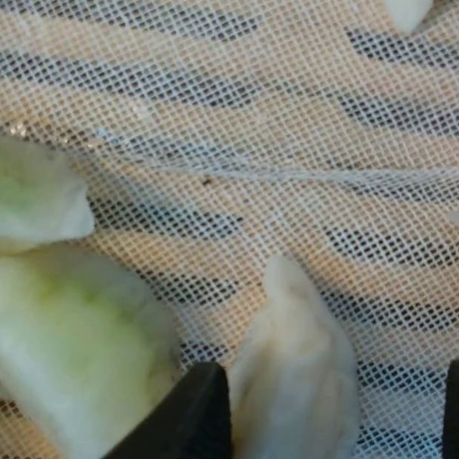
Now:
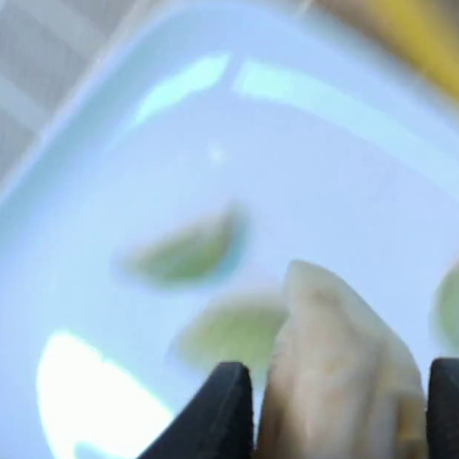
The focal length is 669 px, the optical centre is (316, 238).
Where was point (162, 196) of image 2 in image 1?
out of view
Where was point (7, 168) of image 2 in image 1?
out of view
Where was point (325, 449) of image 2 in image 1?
moved
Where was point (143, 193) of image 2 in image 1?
out of view
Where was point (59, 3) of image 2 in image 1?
out of view
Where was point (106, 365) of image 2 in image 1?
out of view
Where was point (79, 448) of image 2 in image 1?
out of view
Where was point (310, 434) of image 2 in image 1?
moved
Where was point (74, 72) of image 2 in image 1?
out of view
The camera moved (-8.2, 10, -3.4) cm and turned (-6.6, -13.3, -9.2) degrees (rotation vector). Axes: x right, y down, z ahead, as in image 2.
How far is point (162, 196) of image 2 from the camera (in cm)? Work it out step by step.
Same point in image 1: out of view, so can't triangulate
Estimated depth ≈ 25.3 cm
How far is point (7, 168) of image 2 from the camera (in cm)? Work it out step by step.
Same point in image 1: out of view, so can't triangulate
Estimated depth ≈ 27.5 cm
